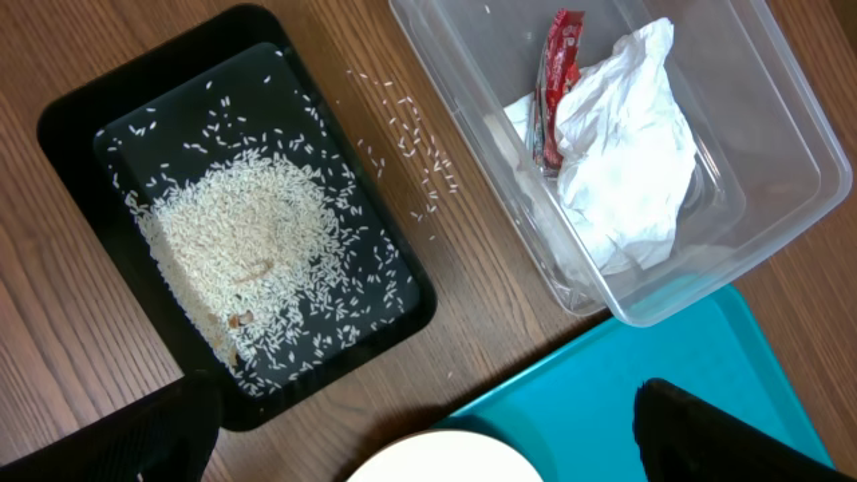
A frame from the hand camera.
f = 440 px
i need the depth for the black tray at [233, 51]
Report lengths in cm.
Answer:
34.1 centimetres
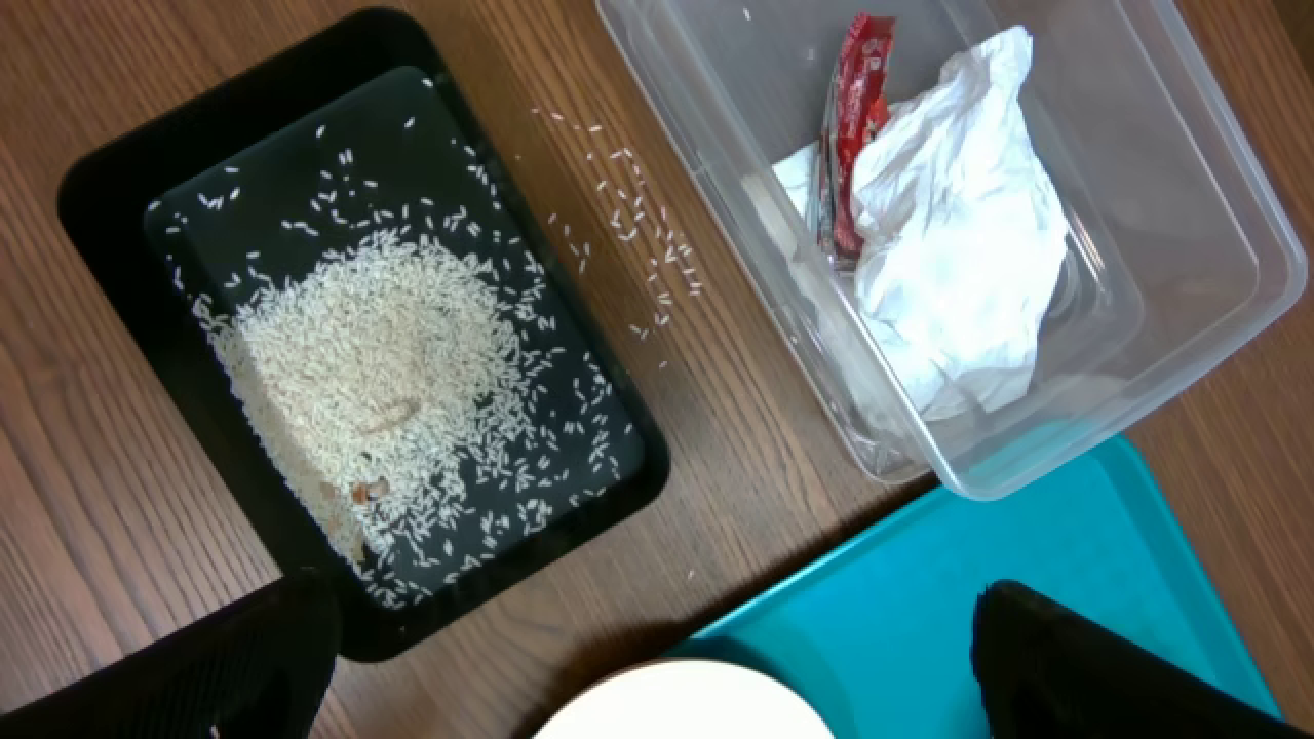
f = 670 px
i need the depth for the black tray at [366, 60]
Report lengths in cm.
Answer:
33.2 centimetres
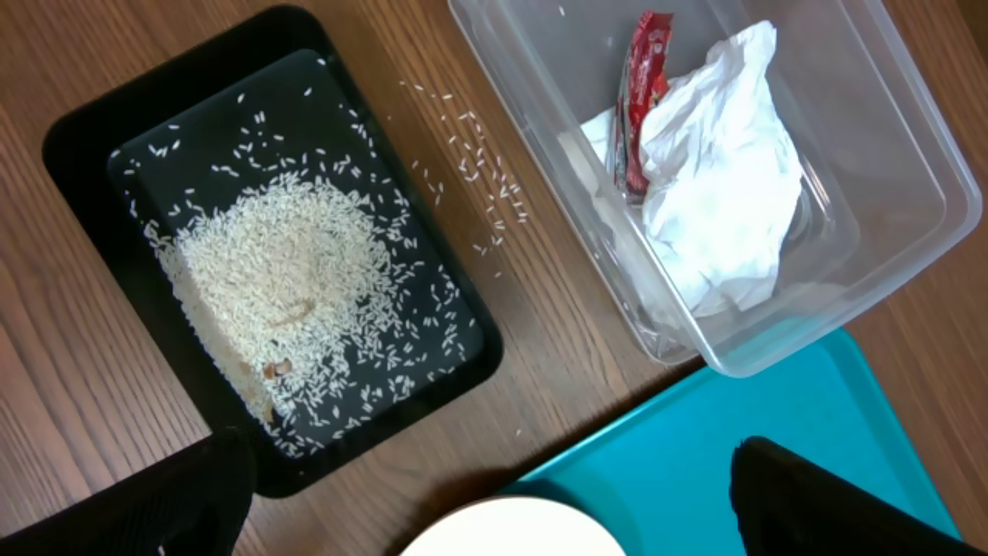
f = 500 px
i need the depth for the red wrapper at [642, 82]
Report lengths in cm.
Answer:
34.2 centimetres
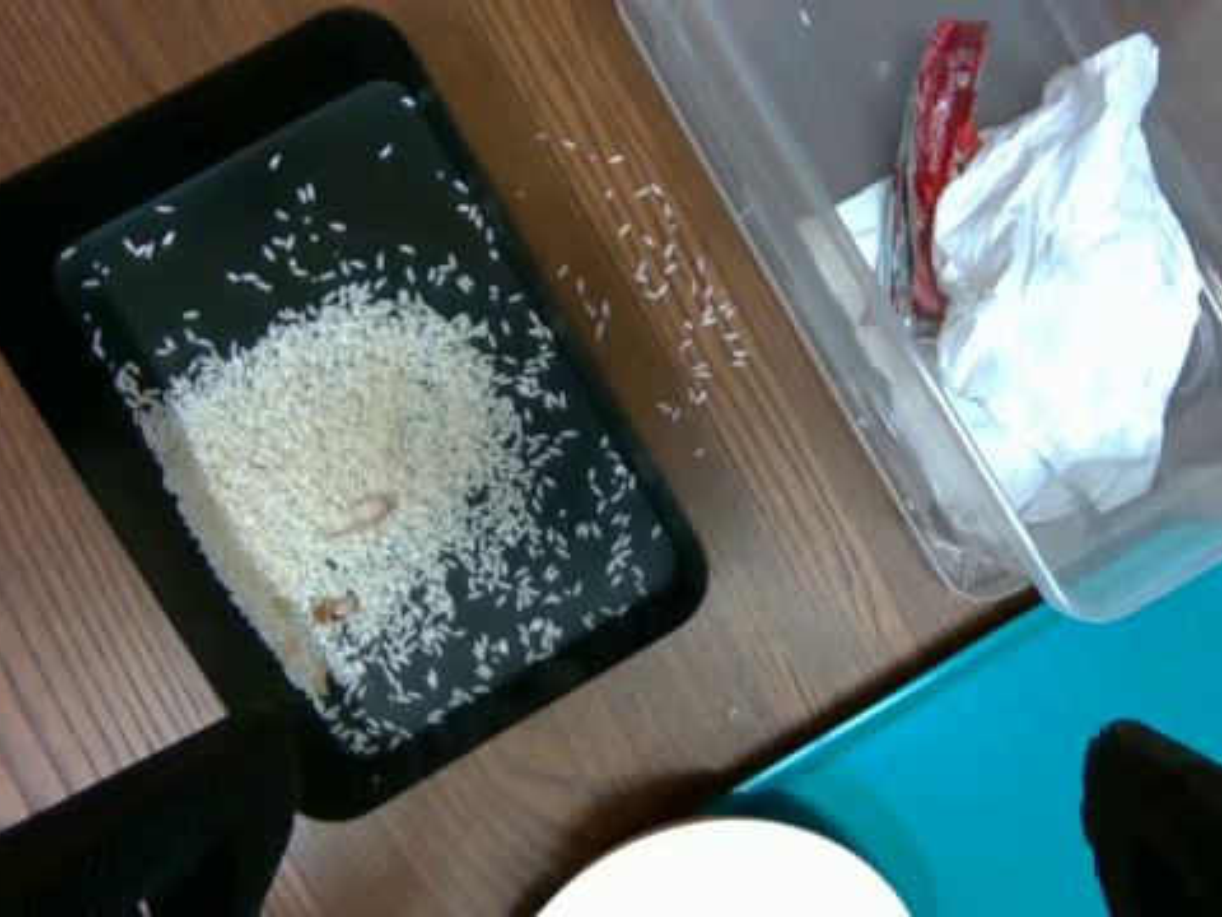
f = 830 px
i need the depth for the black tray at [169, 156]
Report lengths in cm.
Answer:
33.1 centimetres
